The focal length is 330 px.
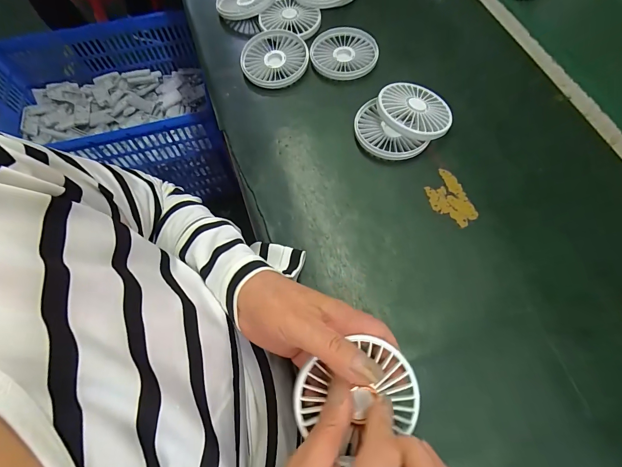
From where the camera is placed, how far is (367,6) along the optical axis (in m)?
0.515

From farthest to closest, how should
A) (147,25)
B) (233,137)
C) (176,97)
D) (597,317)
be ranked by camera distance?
1. (176,97)
2. (147,25)
3. (233,137)
4. (597,317)

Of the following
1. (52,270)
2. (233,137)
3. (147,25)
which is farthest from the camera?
(147,25)

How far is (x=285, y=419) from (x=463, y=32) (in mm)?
571

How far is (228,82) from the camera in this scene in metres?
0.427

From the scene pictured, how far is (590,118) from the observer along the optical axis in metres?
0.387

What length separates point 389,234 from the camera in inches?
13.33

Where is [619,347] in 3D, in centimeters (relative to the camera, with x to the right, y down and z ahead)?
(27.0, 10.0, 28.5)

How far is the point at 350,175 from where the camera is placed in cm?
36.9

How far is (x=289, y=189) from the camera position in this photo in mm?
363

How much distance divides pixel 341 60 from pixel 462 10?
0.221 metres

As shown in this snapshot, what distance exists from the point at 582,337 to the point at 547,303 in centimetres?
3.8

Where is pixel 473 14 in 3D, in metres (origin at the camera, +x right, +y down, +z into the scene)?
(0.243, -0.325, 0.486)

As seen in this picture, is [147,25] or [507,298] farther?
[147,25]

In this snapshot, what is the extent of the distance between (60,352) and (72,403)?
2.6 centimetres

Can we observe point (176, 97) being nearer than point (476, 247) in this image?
No

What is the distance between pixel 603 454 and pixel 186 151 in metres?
0.992

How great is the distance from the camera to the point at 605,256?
320 millimetres

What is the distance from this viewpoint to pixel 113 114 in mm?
1013

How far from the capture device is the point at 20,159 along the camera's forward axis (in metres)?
0.183

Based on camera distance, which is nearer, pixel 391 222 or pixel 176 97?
pixel 391 222

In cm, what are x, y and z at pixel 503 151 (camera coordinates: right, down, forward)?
(22.1, -9.4, 37.6)

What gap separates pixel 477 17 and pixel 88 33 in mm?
1036
